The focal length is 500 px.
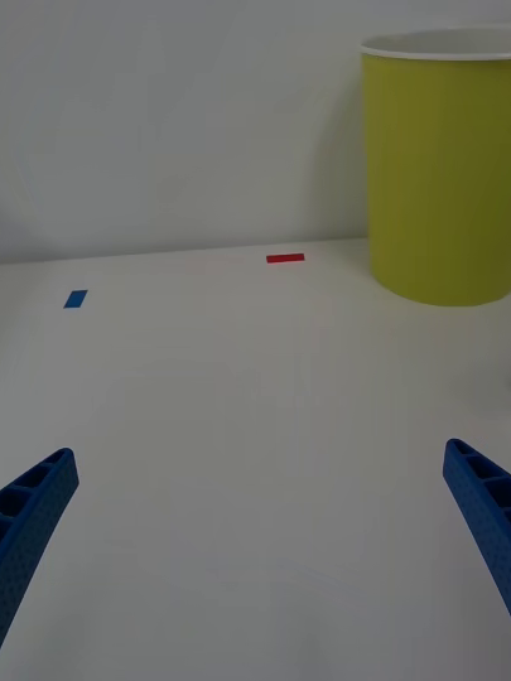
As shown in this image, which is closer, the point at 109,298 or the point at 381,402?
the point at 381,402

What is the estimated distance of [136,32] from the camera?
1.635 feet

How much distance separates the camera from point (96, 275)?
0.615 m

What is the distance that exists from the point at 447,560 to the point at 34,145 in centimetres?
58.3

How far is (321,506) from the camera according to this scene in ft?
1.052

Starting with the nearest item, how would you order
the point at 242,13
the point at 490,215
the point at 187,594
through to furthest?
the point at 187,594, the point at 490,215, the point at 242,13

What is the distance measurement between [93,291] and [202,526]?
35.2 centimetres

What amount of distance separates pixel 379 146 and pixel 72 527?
0.396 metres

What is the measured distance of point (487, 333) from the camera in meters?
0.458

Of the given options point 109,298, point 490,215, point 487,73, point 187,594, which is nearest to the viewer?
point 187,594

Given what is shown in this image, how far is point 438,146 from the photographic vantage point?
39.8 centimetres

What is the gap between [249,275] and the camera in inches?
22.88

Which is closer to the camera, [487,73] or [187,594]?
[187,594]

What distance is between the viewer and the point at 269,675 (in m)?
0.247

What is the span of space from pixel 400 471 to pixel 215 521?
0.422ft

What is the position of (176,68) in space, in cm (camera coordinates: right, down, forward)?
(-8.6, -29.3, 51.9)

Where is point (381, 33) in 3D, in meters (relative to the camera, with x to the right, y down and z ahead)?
(0.132, -0.321, 0.498)

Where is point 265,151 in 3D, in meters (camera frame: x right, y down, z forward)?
(0.012, -0.222, 0.573)

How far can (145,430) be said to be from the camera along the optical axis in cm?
38.7

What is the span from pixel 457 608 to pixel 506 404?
0.174 metres

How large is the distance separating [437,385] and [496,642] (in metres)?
0.195

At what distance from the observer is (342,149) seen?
57.0 cm

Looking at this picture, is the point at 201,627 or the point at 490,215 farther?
the point at 490,215
